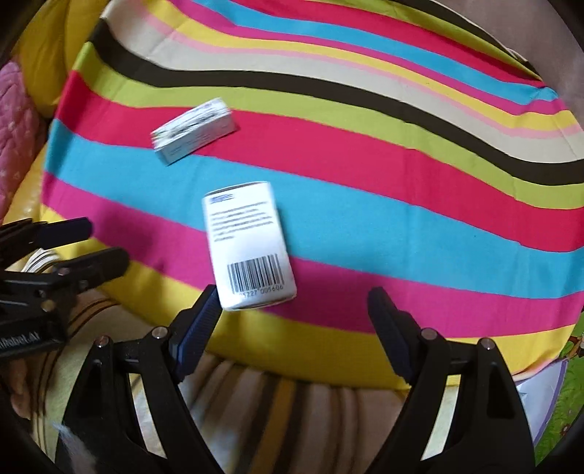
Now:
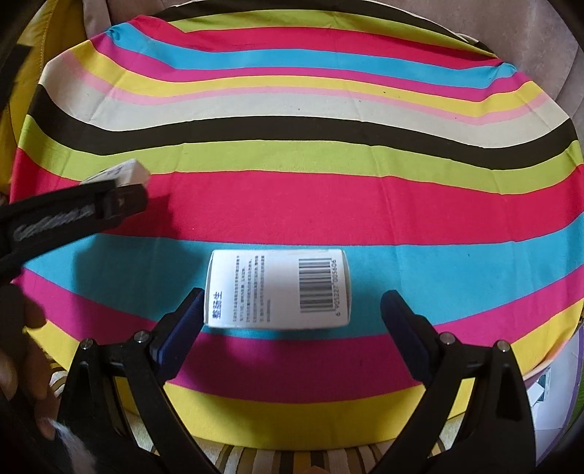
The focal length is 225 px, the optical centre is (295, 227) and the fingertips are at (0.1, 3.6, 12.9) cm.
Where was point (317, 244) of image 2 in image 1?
[342, 185]
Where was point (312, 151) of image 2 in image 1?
[353, 115]
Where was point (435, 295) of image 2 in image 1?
[437, 258]
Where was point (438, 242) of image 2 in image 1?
[450, 215]
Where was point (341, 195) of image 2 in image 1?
[371, 153]
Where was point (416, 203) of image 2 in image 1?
[436, 178]
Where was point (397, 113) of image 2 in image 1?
[437, 104]
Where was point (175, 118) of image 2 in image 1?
[232, 66]
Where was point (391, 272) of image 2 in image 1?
[402, 226]
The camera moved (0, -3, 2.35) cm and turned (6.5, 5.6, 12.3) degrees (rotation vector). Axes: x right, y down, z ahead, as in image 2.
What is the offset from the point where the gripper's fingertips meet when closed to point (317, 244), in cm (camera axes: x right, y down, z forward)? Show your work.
Same point in image 1: (342, 185)
Lens distortion: small
Corrected for the turn = (342, 185) rotated by (-6.5, -5.6, -12.3) degrees = (312, 205)
Parallax in y = 205 − 244 = -39 px
Pixels from centre = 205 − 227 = -22 px
Depth = (focal length × move down − pixels from centre × move ahead) ÷ parallax = (225 × (-3) − (-22) × 2.35) ÷ (-39) = (-675 − (-51.7)) ÷ (-39) = -623.3 ÷ (-39) = 16.0 cm
Right of the camera = (x − centre x) × depth ÷ focal length = (317 − 295) × 16.0 ÷ 225 = 1.6 cm
Down from the camera = (y − centre y) × depth ÷ focal length = (244 − 227) × 16.0 ÷ 225 = 1.2 cm
From the fingertips = (right, down, depth) − fingertips = (1.6, 1.2, 16.0) − (0.1, 3.6, 12.9) = (1.5, -2.4, 3.1) cm
If I closed now, would that point be between the fingertips? no
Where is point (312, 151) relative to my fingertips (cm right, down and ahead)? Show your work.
Same point in image 1: (353, 115)
Lens distortion: too large to triangulate
Depth ≈ 20.0 cm
Right of the camera ≈ 1.6 cm
Down from the camera ≈ -7.0 cm
From the fingertips = (right, down, depth) − fingertips = (1.6, -7.0, 20.0) − (0.1, 3.6, 12.9) = (1.5, -10.6, 7.1) cm
If I closed now, would that point be between the fingertips? no
